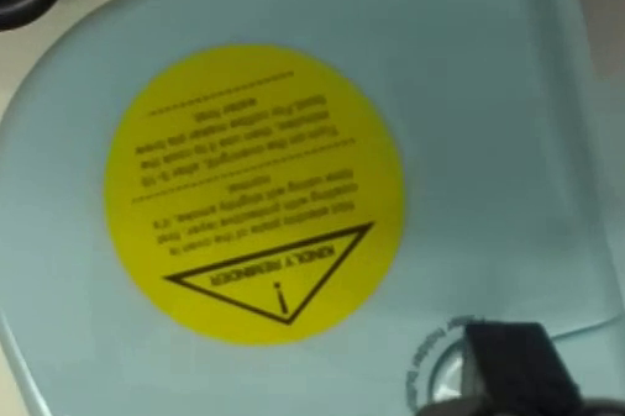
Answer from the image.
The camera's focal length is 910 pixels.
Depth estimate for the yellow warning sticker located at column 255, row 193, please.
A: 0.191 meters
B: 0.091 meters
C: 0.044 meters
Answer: A
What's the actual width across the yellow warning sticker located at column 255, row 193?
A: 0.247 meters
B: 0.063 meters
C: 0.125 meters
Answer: B
